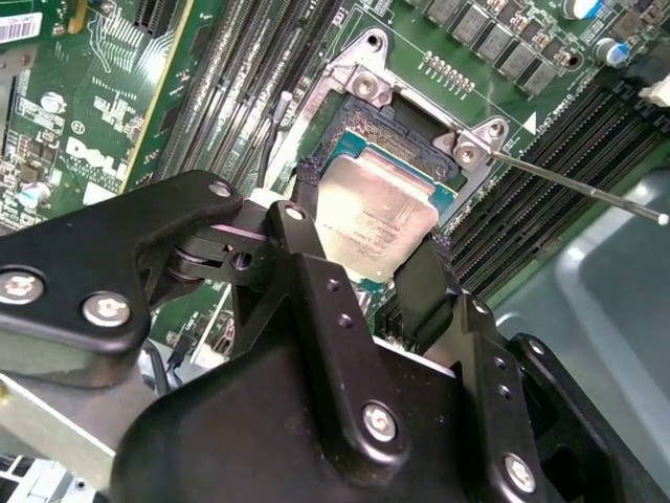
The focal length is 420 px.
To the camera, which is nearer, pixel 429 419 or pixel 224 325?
pixel 429 419

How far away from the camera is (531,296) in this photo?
189 millimetres

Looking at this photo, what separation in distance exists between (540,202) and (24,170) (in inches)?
8.46

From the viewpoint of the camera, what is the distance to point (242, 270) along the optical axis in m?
0.105

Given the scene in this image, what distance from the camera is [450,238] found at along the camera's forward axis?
7.17 inches

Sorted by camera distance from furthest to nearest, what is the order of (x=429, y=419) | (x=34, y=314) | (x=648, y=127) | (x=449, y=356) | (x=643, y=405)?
1. (x=648, y=127)
2. (x=643, y=405)
3. (x=449, y=356)
4. (x=429, y=419)
5. (x=34, y=314)

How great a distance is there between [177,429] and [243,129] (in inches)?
5.00

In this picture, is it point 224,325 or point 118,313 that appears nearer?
point 118,313

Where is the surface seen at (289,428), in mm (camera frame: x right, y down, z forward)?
(-6, 26, 61)

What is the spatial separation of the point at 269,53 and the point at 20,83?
9.7cm

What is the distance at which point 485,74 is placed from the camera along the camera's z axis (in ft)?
0.476

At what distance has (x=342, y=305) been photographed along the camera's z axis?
0.081 metres

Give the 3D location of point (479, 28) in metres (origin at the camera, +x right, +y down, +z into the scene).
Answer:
(0.048, -0.072, 0.134)

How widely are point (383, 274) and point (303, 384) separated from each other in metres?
0.093

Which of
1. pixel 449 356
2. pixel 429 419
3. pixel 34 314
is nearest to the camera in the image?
pixel 34 314

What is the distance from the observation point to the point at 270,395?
0.064m

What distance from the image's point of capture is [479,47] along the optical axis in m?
0.137

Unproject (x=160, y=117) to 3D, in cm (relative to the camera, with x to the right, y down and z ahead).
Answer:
(-5.7, -4.3, 13.6)

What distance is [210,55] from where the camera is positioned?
144mm

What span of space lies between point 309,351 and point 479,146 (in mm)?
114

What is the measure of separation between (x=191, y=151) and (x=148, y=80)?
29 millimetres

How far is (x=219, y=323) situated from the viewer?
22.1 centimetres

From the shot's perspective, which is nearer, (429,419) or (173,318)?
(429,419)
